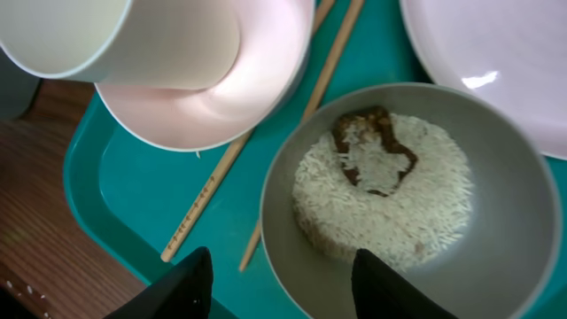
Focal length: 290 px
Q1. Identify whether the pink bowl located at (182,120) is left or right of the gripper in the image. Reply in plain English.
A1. With respect to the fingers, the pink bowl located at (182,120) is located on the left.

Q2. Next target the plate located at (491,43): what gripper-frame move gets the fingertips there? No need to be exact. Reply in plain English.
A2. The fingertips will meet the plate located at (491,43) after a gripper-frame move of 11 centimeters right, 6 centimeters up and 8 centimeters forward.

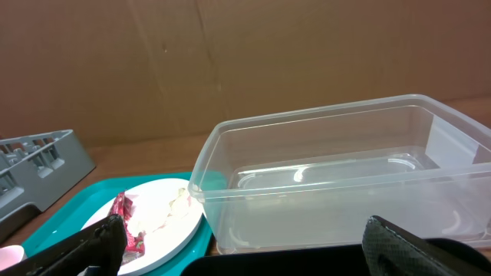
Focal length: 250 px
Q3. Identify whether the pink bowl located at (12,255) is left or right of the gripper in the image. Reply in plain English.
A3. With respect to the fingers, the pink bowl located at (12,255) is located on the left.

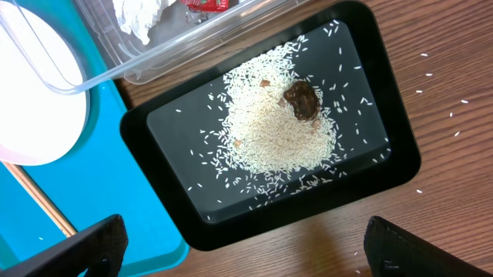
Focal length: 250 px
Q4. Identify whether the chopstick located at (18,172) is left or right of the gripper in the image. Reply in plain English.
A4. With respect to the fingers, the chopstick located at (18,172) is located on the left.

